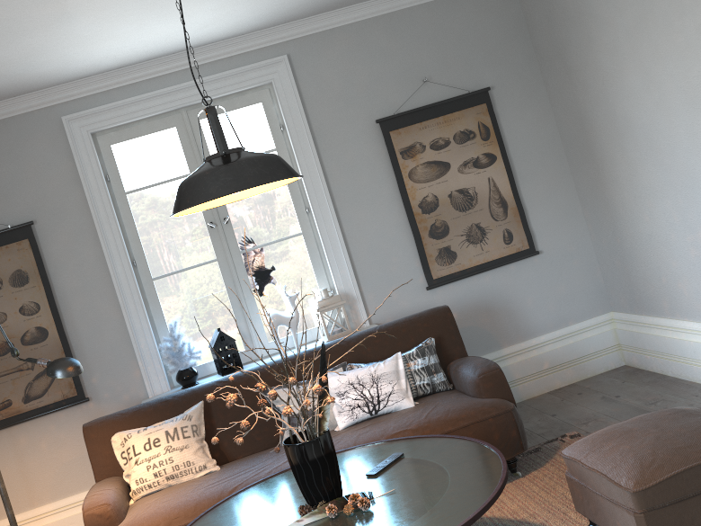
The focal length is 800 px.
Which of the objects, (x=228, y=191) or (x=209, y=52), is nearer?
(x=228, y=191)

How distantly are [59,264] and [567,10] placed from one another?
340cm

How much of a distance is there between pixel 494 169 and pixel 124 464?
2.89 metres

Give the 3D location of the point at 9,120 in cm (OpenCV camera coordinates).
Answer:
(-206, -86, 469)

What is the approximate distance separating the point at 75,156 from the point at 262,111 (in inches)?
46.5

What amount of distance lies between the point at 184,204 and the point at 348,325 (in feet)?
7.71

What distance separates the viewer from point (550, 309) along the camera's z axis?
17.5 feet

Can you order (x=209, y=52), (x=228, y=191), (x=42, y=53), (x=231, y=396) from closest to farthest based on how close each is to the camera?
(x=228, y=191) < (x=231, y=396) < (x=42, y=53) < (x=209, y=52)

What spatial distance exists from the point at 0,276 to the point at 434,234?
2.68m

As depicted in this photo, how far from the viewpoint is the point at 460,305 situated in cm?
521

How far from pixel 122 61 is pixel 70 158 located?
677mm

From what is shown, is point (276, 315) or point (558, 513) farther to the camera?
point (276, 315)

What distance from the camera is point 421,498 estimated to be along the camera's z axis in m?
2.75

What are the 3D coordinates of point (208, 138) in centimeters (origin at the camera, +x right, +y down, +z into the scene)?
(-90, -79, 495)

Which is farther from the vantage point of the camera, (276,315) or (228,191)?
(276,315)

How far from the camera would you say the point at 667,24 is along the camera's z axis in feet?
12.9

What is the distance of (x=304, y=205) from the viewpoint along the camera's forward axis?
16.6 feet

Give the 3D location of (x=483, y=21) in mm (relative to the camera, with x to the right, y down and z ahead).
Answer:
(872, -1584, 5236)

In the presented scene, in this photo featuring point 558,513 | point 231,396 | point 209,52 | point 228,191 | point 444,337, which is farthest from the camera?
point 209,52

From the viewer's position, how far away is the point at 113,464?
420 cm

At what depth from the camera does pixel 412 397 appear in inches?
165

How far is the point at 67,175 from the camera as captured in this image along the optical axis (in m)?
4.75

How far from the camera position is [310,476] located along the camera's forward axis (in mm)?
2858
